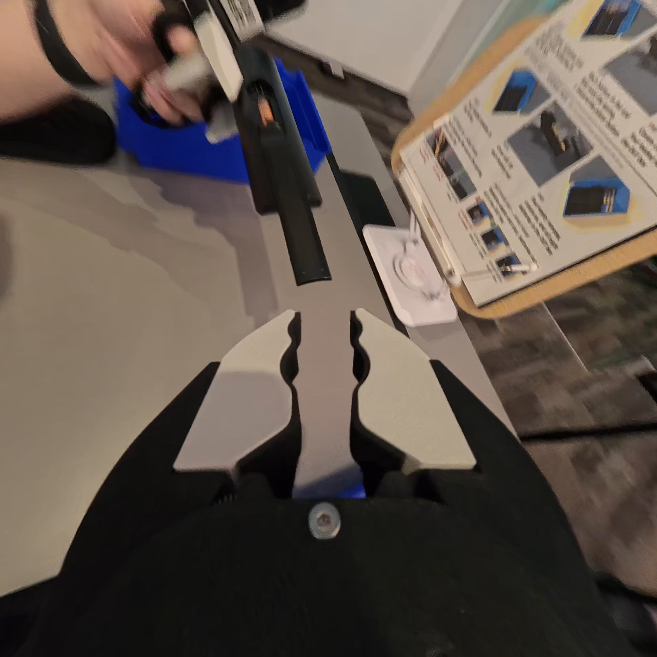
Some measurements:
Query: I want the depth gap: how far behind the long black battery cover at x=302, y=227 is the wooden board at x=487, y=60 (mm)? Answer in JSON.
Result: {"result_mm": 218}
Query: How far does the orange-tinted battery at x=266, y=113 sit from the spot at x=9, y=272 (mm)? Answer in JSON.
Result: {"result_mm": 318}
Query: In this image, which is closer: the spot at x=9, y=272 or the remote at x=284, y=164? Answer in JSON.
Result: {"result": "remote at x=284, y=164"}
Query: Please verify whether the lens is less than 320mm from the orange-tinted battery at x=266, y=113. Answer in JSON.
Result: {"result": true}
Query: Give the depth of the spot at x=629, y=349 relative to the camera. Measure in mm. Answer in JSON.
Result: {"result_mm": 2693}
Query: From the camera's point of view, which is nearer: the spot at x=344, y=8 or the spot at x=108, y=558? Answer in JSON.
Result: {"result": "spot at x=108, y=558"}
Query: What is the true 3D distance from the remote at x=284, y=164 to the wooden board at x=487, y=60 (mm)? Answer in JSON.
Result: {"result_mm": 409}
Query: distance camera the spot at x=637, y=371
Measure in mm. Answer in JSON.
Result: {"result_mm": 2560}
